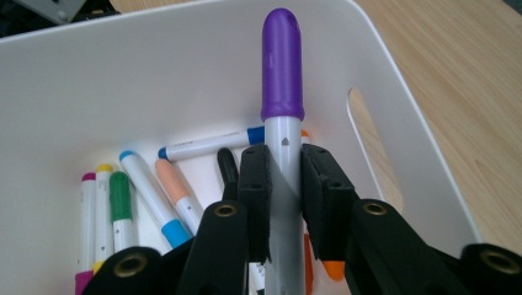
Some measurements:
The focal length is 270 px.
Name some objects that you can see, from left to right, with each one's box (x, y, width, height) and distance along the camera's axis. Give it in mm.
1. white plastic bin: [0, 0, 480, 295], 194 mm
2. magenta marker: [75, 172, 21, 123], 218 mm
3. yellow marker: [92, 163, 22, 111], 224 mm
4. green marker: [110, 171, 24, 82], 236 mm
5. blue marker: [119, 151, 72, 97], 243 mm
6. orange marker: [155, 159, 47, 76], 232 mm
7. blue marker: [159, 125, 106, 36], 259 mm

